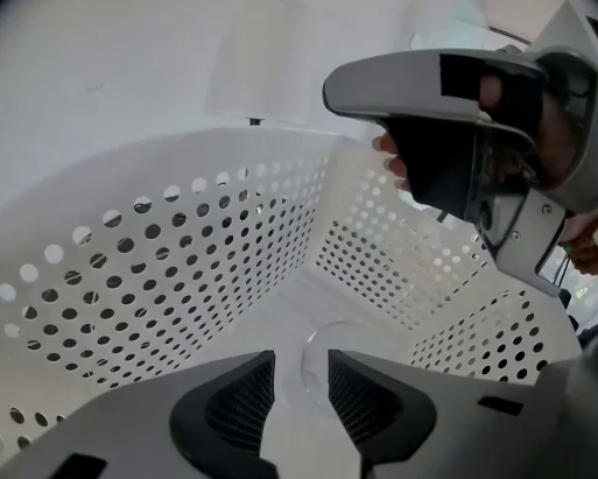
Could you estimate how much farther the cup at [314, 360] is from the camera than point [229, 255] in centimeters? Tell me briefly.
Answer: by 5.6 cm
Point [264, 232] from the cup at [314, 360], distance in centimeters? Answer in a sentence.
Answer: It's about 17.6 cm.
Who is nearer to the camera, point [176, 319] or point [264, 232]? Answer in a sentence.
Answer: Point [176, 319] is nearer the lens.
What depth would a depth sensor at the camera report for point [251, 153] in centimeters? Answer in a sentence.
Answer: I'd say 11.1 cm.
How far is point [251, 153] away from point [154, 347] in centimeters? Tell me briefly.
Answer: Close to 16.1 cm.
